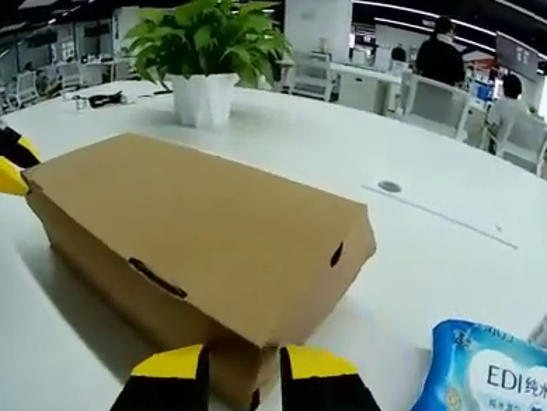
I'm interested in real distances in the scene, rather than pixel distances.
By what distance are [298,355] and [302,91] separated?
133.67 inches

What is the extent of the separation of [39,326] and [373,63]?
18.548 ft

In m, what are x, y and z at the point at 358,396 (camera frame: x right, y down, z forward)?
(0.026, 0.055, 0.071)

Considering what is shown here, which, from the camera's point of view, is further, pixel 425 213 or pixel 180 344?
pixel 425 213

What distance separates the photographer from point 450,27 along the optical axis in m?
1.856

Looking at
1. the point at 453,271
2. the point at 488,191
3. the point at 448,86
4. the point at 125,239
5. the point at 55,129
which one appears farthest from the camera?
the point at 448,86

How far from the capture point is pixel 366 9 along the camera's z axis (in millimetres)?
5000

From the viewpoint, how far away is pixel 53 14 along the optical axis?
4121mm

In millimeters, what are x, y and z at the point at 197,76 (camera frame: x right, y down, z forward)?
(-158, -279, 576)

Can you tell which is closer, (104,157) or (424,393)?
(424,393)

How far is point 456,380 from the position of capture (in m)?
0.146

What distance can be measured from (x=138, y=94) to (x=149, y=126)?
50.0 cm

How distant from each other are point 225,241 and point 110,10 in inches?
293.36

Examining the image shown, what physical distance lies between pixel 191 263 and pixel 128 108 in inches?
35.45

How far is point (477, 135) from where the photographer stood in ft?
7.419

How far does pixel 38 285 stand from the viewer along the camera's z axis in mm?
220

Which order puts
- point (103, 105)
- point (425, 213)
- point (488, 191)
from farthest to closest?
point (103, 105)
point (488, 191)
point (425, 213)

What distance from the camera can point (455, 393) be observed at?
138 mm

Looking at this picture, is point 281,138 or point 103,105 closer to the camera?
point 281,138

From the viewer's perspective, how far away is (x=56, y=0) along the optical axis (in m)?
3.637

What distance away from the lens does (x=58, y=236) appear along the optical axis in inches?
8.03

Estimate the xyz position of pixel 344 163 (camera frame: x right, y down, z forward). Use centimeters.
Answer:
(13.2, -7.8, 53.6)

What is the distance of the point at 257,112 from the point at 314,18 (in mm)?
5014
